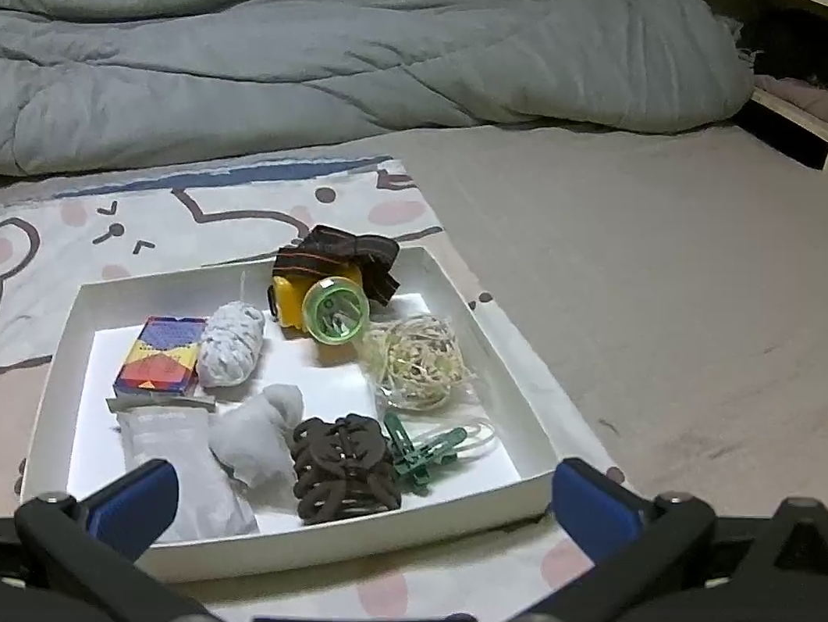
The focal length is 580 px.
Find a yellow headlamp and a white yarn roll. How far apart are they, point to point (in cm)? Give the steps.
Yellow headlamp: pixel (323, 305), depth: about 43.8 cm
White yarn roll: pixel (233, 354), depth: about 41.4 cm
Offset in the image plane: about 7.3 cm
Depth offset = 43.8 - 41.4 = 2.4 cm
Straight-line distance = sqrt(offset in the image plane^2 + depth offset^2) = sqrt(7.3^2 + 2.4^2) = 7.7 cm
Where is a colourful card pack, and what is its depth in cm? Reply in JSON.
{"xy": [163, 366], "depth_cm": 42.3}
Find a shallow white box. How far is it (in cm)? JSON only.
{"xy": [522, 403], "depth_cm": 36.9}
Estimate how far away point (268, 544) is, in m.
0.286
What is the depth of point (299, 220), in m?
0.645
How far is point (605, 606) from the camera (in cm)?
5.9
